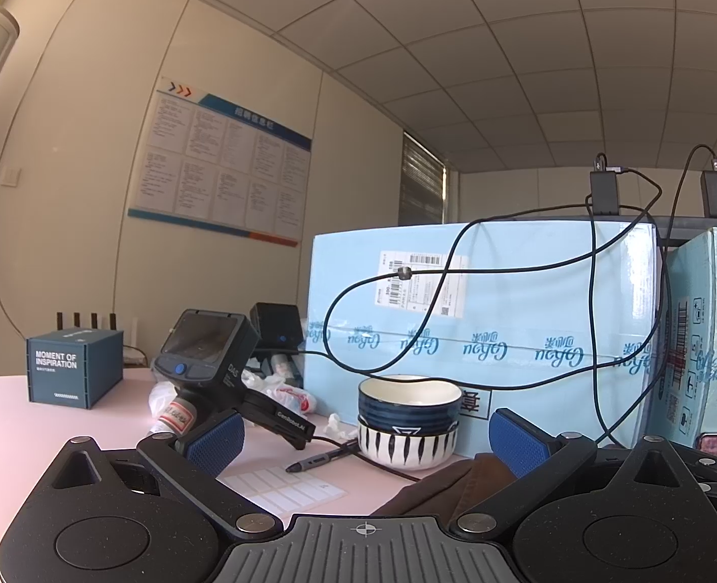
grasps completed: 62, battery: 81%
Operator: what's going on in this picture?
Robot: a gripper is facing a pink table with patterned bowls, a pen, some electronics and big light blue boxes draped with black cables, in a room with a notice board on the wall.
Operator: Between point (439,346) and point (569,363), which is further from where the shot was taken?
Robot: Point (439,346).
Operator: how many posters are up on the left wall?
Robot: just one
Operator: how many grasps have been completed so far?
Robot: 62 grasps have been completed so far.
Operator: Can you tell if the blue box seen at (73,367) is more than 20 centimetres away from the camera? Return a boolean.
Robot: True
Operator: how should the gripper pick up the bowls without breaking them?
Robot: grip them gently by the sides, keep them level, and steer clear of the cable hanging nearby.
